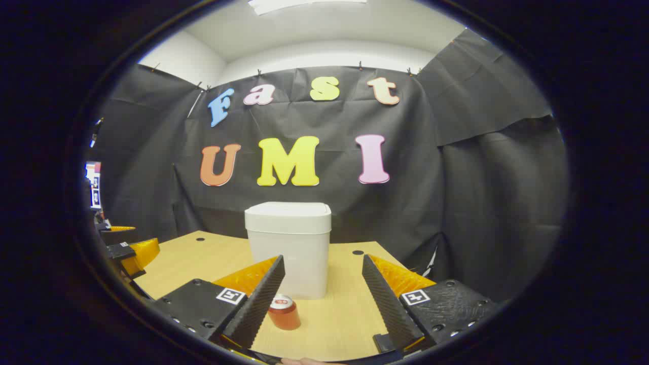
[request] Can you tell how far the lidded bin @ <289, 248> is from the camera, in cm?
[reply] About 34.1 centimeters
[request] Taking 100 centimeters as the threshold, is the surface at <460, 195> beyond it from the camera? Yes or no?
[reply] No
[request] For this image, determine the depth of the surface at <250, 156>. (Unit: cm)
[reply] About 87.1 centimeters
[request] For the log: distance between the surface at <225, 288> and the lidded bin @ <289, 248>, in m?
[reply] About 0.292 meters
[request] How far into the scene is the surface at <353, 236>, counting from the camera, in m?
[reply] About 0.861 meters
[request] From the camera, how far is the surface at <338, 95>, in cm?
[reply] About 88.0 centimeters
